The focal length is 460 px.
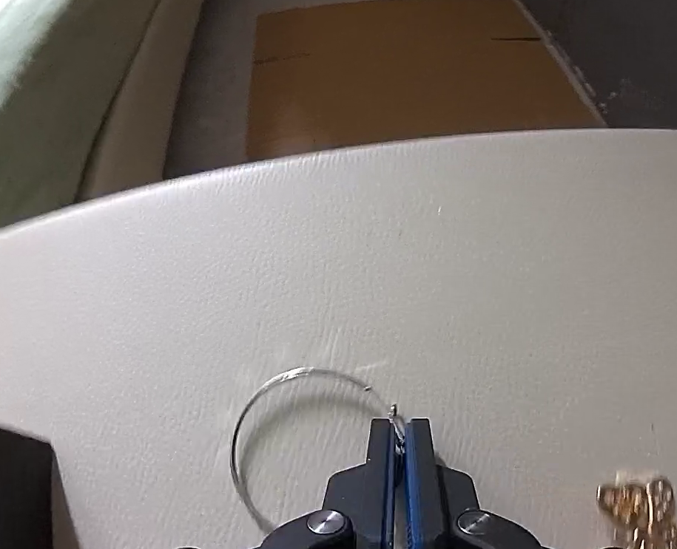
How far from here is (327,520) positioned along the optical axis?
0.08m

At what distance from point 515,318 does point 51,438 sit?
164 millimetres

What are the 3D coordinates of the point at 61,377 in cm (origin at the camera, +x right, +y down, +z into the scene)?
(-10.2, 3.4, 14.1)

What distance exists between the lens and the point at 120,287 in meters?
0.15

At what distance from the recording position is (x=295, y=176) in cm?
17.0

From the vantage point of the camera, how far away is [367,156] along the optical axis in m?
0.17

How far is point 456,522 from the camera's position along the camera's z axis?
0.07 m

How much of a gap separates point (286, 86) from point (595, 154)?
81.5cm

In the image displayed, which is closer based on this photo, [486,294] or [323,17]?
[486,294]

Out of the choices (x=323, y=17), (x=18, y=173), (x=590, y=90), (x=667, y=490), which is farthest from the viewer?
(x=323, y=17)

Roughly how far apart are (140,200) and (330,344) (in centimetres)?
10.2

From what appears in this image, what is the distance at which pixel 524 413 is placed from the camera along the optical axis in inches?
4.74

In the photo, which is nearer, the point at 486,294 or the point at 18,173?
the point at 486,294

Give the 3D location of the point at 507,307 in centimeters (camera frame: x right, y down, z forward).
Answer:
(5.3, 1.0, 13.7)

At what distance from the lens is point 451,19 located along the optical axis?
960 mm

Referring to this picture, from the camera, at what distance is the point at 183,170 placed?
2.593ft

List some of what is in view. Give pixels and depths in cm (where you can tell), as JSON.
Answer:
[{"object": "thin silver hoop earring", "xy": [304, 371]}, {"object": "gold brooch", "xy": [644, 515], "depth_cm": 9.7}, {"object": "white table", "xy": [393, 260], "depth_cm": 14.9}]
